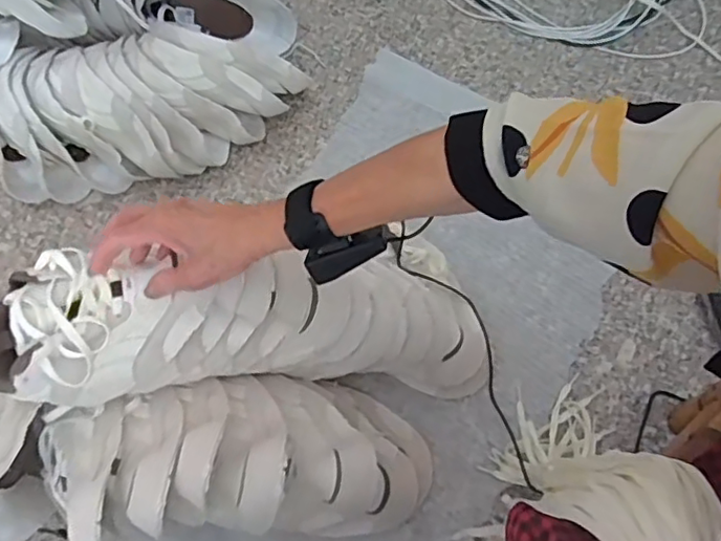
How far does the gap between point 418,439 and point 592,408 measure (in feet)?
0.684

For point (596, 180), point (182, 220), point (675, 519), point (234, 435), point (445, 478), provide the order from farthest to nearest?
point (445, 478)
point (234, 435)
point (182, 220)
point (675, 519)
point (596, 180)

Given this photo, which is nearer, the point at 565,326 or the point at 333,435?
the point at 333,435

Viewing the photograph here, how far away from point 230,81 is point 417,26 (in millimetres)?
338

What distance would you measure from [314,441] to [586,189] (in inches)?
15.95

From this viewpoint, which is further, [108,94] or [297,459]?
[108,94]

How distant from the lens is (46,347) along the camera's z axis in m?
0.546

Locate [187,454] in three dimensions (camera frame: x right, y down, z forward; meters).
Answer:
(-0.146, 0.155, 0.560)

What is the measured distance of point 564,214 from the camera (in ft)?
1.132

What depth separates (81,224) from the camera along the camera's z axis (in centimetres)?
86.8

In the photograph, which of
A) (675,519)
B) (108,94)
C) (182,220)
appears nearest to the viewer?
(675,519)

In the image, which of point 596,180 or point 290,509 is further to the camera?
point 290,509

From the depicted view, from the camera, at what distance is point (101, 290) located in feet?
1.862

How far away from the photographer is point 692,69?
0.903 meters

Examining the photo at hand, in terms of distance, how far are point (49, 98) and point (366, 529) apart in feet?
2.141

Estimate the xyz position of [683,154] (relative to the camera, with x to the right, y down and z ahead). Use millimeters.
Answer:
(153, -55, 276)

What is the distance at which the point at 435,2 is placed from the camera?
0.978 metres

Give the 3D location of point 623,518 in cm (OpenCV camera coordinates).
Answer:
(15.9, 14.8, 37.7)

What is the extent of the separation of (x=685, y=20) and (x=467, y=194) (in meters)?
0.767

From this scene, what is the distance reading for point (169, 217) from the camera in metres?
0.505

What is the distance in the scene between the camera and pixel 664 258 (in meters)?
0.320

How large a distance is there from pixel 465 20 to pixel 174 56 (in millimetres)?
462

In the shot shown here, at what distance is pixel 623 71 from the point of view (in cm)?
91.3
